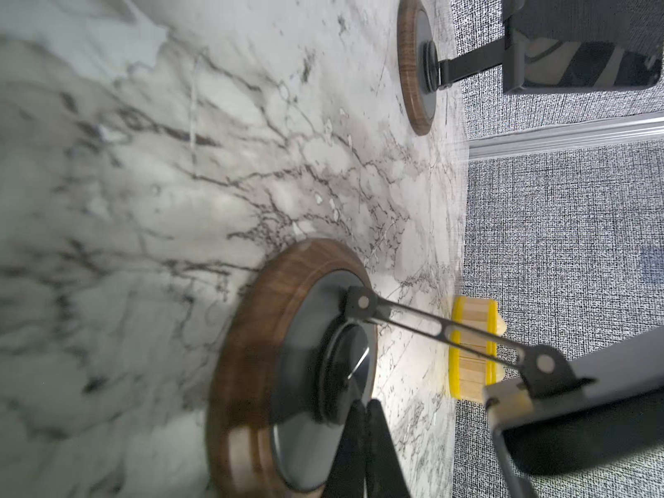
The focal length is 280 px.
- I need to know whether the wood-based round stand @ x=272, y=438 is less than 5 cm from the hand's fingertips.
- yes
